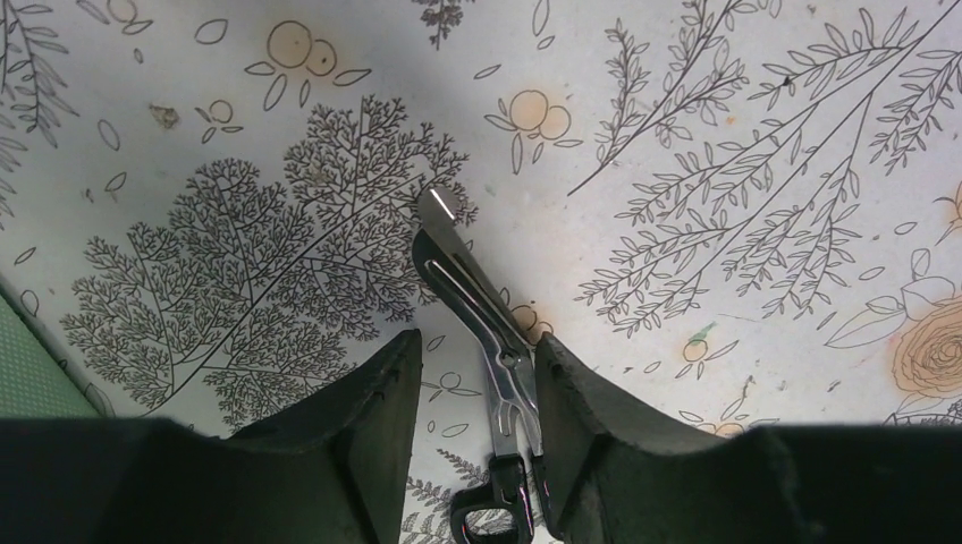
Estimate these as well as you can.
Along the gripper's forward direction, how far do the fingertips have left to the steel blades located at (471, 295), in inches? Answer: 0.2 in
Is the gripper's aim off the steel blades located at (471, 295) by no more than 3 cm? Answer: yep
